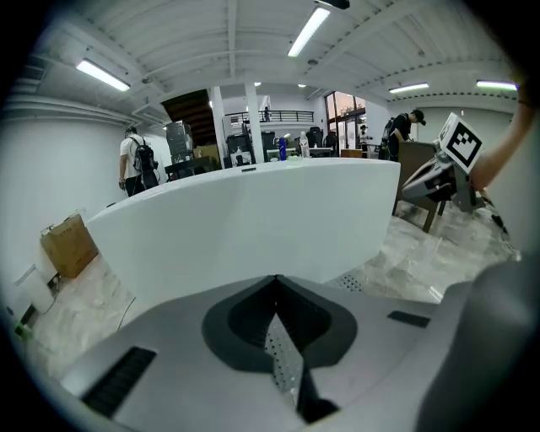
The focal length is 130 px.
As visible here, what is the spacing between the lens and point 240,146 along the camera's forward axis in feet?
9.074

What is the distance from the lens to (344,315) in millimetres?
94
